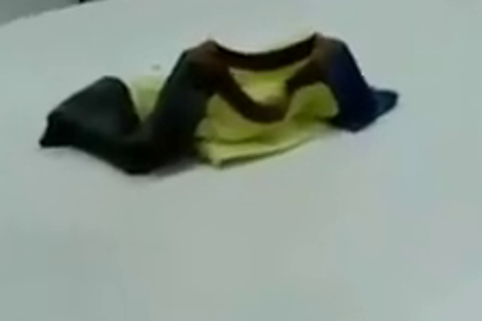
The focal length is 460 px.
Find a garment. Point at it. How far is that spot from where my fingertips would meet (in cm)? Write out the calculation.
Where the fingertips would meet: at (258, 320), depth ~ 12.4 cm
Garment: at (227, 106), depth ~ 38.2 cm
Forward = object depth - fingertip depth = 38.2 - 12.4 = 25.8 cm
Right of the fingertips ~ -3.1 cm
Down from the fingertips ~ -8.1 cm
Straight-line distance = sqrt(forward**2 + right**2 + down**2) = sqrt(25.8**2 + (-3.1)**2 + (-8.1)**2) = 27.2 cm
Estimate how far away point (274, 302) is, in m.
0.242
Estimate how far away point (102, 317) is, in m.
0.232
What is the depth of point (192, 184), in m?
0.345
